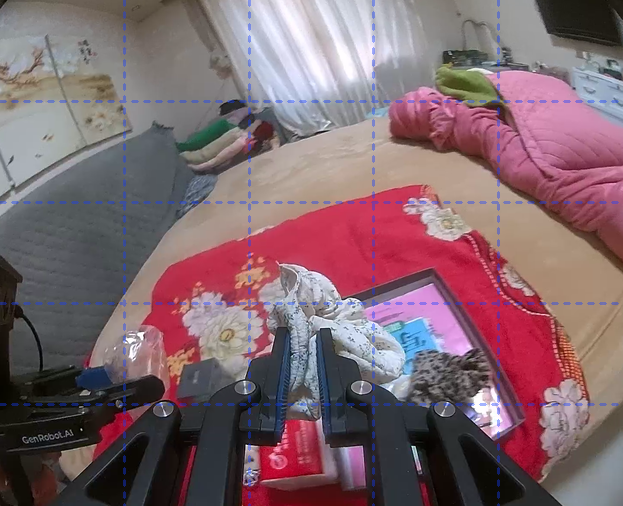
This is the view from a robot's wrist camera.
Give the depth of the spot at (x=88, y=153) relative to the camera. 1.056 m
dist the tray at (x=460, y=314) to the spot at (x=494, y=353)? 0.086 m
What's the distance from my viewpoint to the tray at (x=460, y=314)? 0.354 m
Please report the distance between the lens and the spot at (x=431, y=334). 0.362 m
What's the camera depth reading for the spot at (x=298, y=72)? 2.233 m
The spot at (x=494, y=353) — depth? 0.283 m
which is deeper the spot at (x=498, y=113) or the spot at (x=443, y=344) the spot at (x=498, y=113)
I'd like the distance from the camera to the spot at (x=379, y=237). 0.573 m
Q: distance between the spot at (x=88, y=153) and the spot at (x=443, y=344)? 1.779 m
